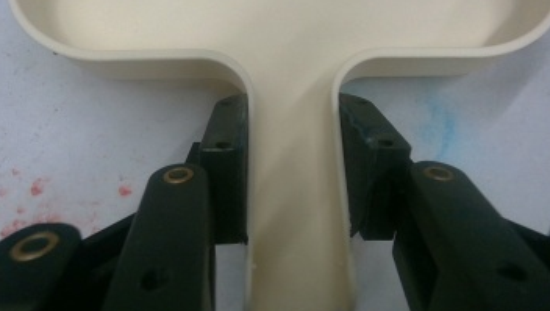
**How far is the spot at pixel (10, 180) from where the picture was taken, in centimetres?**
Approximately 12.3 cm

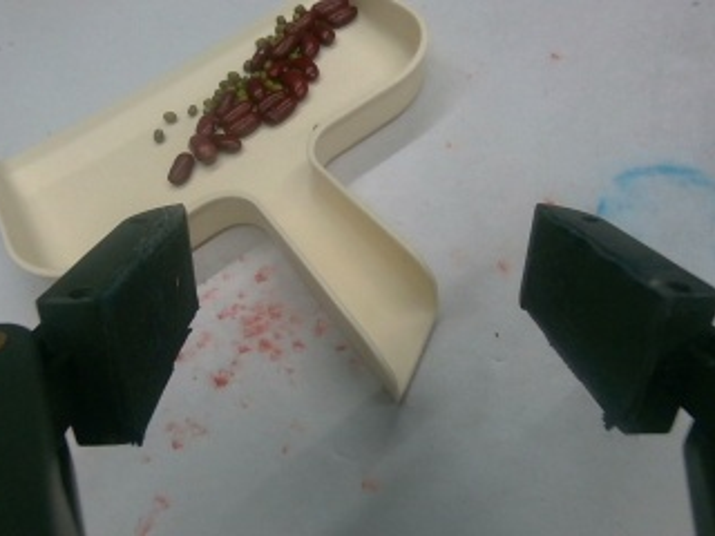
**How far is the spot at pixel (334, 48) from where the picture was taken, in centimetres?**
Approximately 21.7 cm

